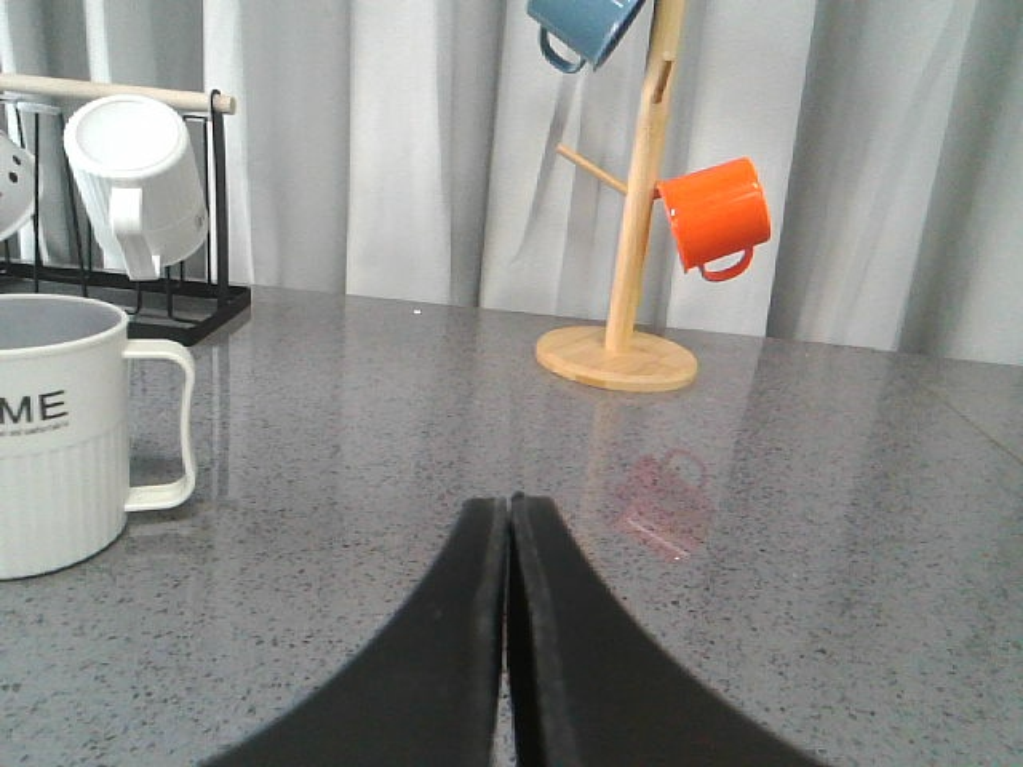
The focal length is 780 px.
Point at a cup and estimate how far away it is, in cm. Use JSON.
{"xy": [69, 496], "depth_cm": 31.1}
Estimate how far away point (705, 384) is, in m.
0.62
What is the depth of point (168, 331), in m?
0.58
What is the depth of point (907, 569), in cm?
38.9
